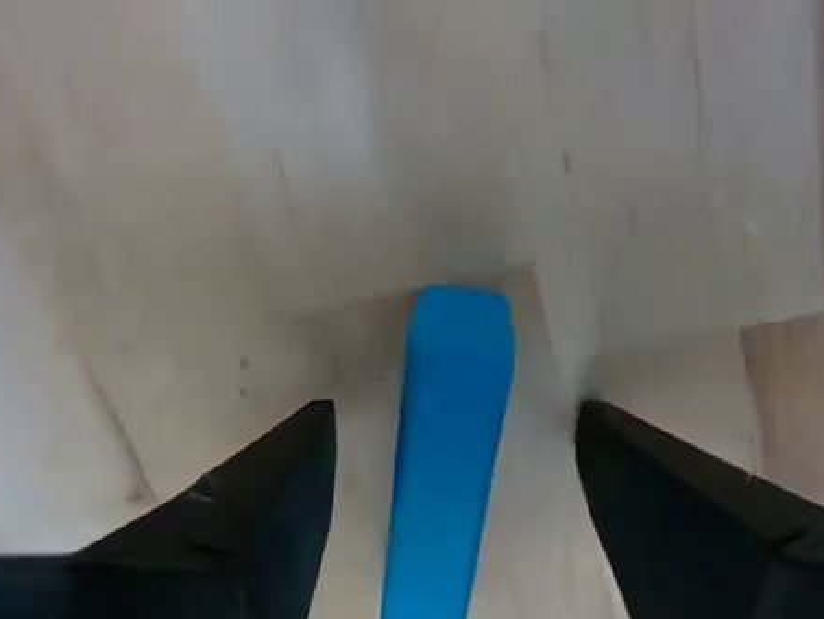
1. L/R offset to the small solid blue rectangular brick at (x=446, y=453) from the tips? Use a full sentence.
Laterally, the small solid blue rectangular brick at (x=446, y=453) lies away from the gripper tips by 0.6 cm left.
